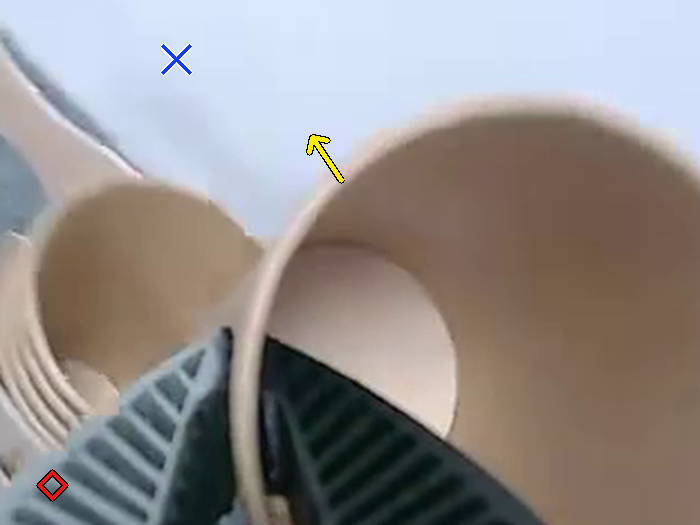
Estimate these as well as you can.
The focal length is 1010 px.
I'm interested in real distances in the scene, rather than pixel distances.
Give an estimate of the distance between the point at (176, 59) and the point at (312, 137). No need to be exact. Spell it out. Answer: Three inches
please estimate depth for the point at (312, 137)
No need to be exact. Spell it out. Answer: Eighteen inches
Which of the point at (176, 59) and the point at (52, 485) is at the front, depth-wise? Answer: The point at (52, 485)
